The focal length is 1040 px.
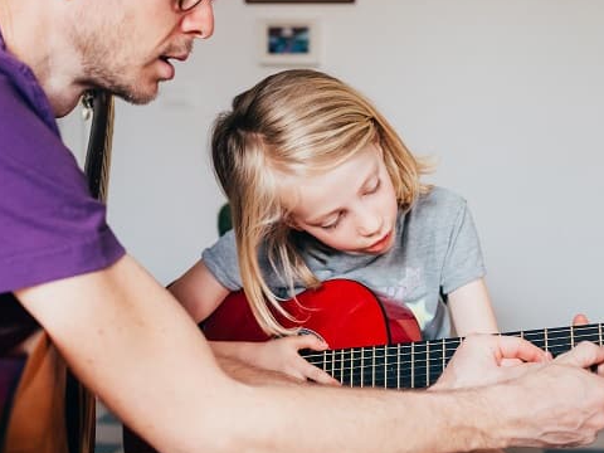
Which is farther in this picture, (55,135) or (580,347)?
(580,347)

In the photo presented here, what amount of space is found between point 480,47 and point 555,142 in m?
0.47

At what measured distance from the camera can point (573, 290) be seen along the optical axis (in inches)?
159

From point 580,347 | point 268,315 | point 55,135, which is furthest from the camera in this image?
point 268,315

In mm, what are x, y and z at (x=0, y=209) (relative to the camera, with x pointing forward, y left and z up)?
(1009, 294, 17)

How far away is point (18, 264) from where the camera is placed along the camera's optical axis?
1014 mm

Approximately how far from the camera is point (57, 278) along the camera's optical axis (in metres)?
1.03

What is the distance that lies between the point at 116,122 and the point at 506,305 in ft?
5.72

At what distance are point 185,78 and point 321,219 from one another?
2425 millimetres

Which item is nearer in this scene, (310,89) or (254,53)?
(310,89)

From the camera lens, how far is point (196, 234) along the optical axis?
4271mm

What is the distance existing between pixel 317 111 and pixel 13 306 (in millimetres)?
954

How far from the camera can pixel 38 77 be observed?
145cm

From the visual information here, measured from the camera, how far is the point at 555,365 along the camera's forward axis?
1.45 metres

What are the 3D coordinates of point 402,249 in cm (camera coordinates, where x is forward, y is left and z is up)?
(200, -19, -5)

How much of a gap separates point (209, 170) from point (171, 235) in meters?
0.32

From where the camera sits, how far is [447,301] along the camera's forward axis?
205 centimetres

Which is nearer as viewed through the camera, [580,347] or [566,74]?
[580,347]

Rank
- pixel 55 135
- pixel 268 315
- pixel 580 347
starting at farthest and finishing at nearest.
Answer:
pixel 268 315, pixel 580 347, pixel 55 135

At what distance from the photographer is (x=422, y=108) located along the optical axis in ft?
13.4

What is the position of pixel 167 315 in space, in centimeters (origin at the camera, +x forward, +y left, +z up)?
(114, 15, -10)

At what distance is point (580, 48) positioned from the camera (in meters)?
3.97

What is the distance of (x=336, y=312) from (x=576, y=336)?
0.47 m
